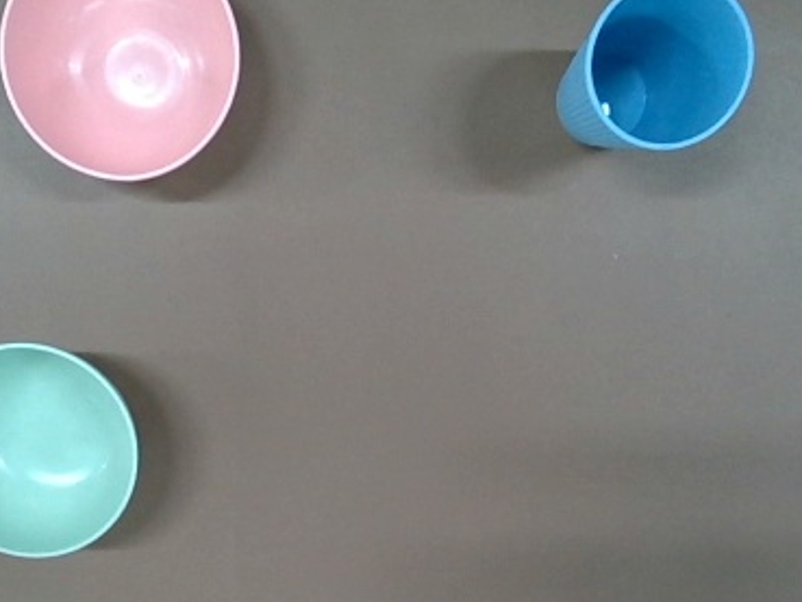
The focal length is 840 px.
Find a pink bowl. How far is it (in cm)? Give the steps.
Position in the image: (120, 38)
Edges: (1, 52), (237, 52)
Apparent size = 237 - 1 = 236 px
True size ≈ 13.4 cm
Depth = focal length * true size / apparent size = 840 * 13.4 / 236 = 47.7 cm
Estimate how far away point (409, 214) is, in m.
0.53
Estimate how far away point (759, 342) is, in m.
0.54
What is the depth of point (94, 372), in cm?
50.6
